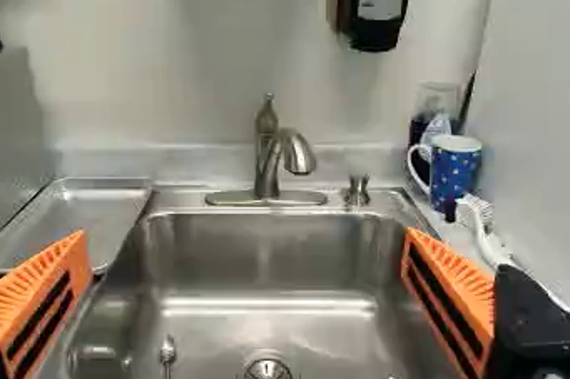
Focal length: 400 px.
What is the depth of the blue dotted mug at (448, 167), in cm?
74.9
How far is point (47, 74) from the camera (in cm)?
87.5
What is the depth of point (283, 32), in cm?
83.0
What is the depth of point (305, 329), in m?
0.797
